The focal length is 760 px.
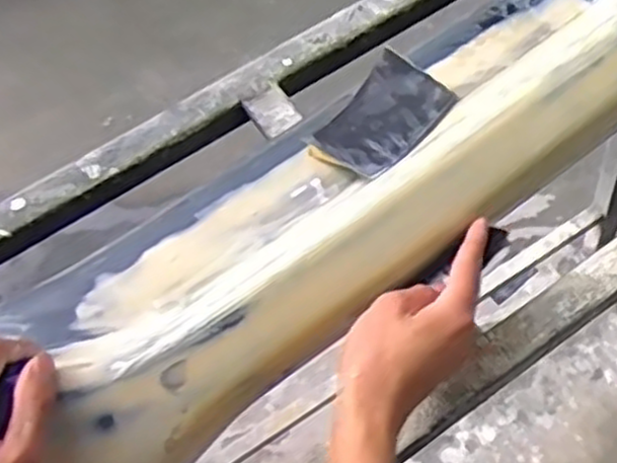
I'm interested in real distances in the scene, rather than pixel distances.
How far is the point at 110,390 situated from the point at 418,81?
326 millimetres

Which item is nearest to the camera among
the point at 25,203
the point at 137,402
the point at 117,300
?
the point at 137,402

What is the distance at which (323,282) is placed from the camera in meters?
0.502

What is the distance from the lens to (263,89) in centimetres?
67.9

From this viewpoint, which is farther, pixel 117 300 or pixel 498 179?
pixel 117 300

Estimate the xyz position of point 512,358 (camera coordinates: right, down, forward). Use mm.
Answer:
(146, 91, 533)

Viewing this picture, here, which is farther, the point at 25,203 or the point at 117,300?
the point at 25,203

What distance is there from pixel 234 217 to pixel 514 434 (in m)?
1.003

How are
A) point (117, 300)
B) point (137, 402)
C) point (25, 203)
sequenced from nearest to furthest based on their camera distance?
point (137, 402)
point (117, 300)
point (25, 203)

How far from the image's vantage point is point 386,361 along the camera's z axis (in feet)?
1.448

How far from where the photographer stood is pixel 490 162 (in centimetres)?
51.7

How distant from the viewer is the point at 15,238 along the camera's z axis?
66.8 centimetres

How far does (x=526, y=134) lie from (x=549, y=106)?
2.8cm

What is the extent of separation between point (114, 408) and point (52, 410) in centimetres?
3.4

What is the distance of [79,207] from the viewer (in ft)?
2.212

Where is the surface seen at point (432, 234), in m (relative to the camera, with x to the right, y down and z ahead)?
(0.085, 0.002, 0.512)

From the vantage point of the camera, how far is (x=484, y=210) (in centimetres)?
52.2

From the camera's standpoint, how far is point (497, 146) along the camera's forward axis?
517mm

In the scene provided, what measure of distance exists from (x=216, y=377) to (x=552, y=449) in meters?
1.085

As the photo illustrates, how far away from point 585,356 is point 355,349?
1.107 metres

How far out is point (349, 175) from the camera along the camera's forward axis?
60.2cm

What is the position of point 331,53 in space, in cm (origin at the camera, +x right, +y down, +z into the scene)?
(2.3, -16.1, 68.8)
